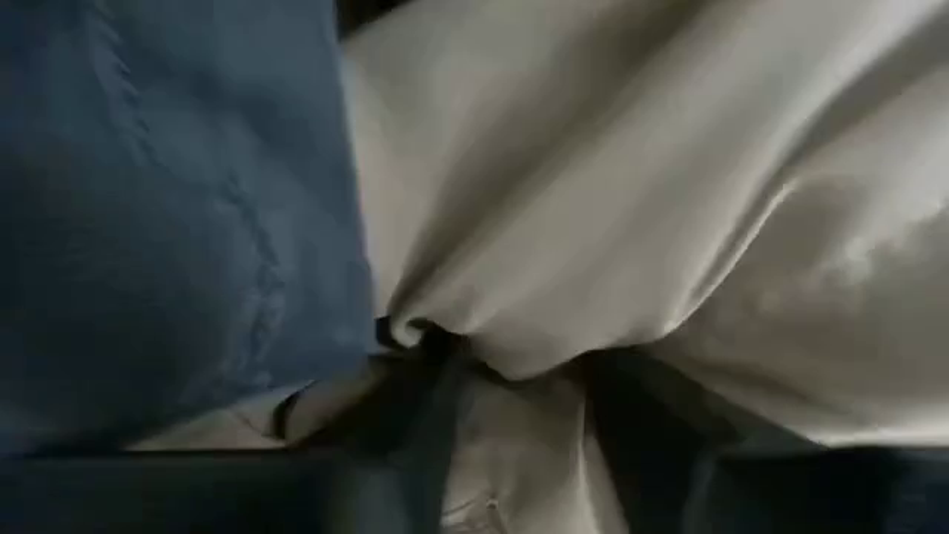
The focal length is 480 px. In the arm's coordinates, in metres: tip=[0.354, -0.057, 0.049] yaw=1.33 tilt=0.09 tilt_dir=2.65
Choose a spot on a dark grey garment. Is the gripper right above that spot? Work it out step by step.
Dark grey garment: pixel (177, 223)
Going straight down, the gripper lands at: (526, 350)
Error right in the picture: about -0.065 m
Error up in the picture: about 0.033 m
Picture right, in the arm's axes = (cos(yaw), sin(yaw)) = (cos(1.33), sin(1.33)) = (0.238, 0.971)
Picture up, in the arm's axes = (-sin(yaw), cos(yaw)) = (-0.971, 0.238)
Move = error right * picture right + error up * picture up = -0.065 * (0.238, 0.971) + 0.033 * (-0.971, 0.238) = (-0.048, -0.055) m
New position = tip + move = (0.354, -0.057) + (-0.048, -0.055) = (0.306, -0.112) m
Distance to move = sqrt((-0.048)^2 + (-0.055)^2) = 0.073 m
Lined up (within 0.02 m)? 0.073 >= 0.02, so no
